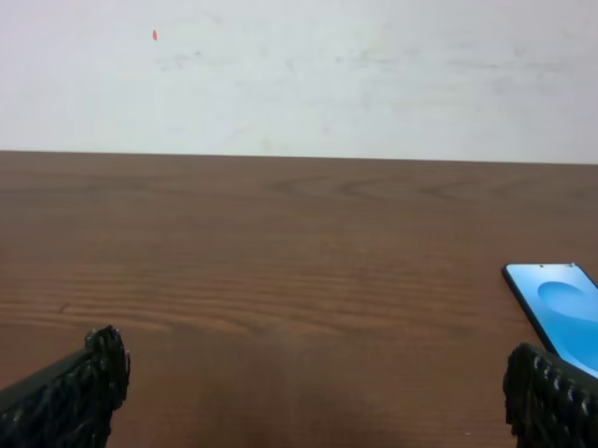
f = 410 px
- I need to know: is the white wall at (314, 62) nearer the camera than pixel (389, 352) is? Write 1 for yes and 0 for no.
- 0
- Next: pixel (228, 106) or pixel (521, 368), which is closer to the camera?
- pixel (521, 368)
- Which object has the greater depth, pixel (305, 127) or pixel (227, 212)?
- pixel (305, 127)
- Give me the range from the camera to pixel (416, 149).
- roughly 60.5 cm
- what is distance of pixel (576, 346) to the camera
- roughly 29.6 cm
